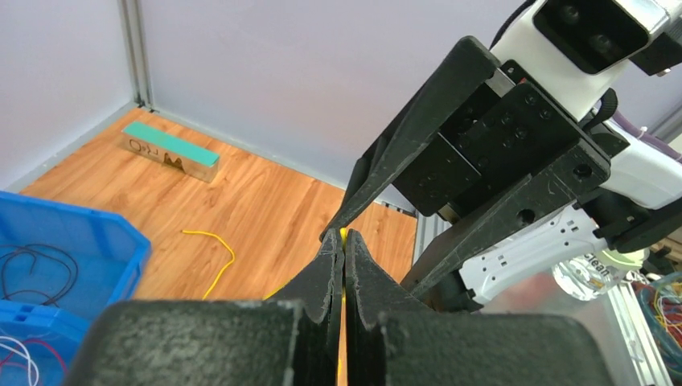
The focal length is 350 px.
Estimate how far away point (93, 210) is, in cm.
48.2
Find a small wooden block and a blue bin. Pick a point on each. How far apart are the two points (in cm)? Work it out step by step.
Small wooden block: at (145, 140), depth ~ 68.1 cm
Blue bin: at (91, 233), depth ~ 50.9 cm
Offset in the image plane ~ 16.7 cm
Depth offset = 68.1 - 50.9 = 17.2 cm
Straight-line distance = sqrt(offset in the image plane**2 + depth offset**2) = sqrt(16.7**2 + 17.2**2) = 24.0 cm
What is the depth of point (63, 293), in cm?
50.0
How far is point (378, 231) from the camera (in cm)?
76.7
